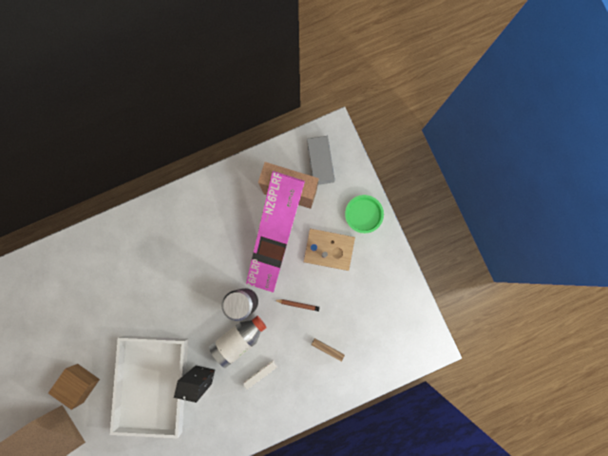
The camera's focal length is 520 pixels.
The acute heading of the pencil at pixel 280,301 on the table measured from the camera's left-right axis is 11 deg.
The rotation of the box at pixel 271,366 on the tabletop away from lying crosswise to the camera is 36 deg.
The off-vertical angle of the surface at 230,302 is 89 deg.
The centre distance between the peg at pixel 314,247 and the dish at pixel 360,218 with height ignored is 4.7 in.
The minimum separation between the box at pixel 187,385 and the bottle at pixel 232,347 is 0.9 in.
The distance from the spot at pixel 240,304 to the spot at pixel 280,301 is 5.5 in.
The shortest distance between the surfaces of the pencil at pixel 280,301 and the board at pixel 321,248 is 3.1 in.
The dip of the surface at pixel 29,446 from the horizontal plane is 55 deg.
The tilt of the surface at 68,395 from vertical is 90 deg.
